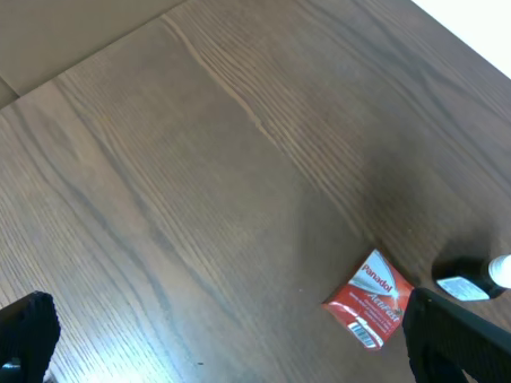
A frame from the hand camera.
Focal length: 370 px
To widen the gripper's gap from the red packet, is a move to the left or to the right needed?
left
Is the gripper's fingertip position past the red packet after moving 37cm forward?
Yes
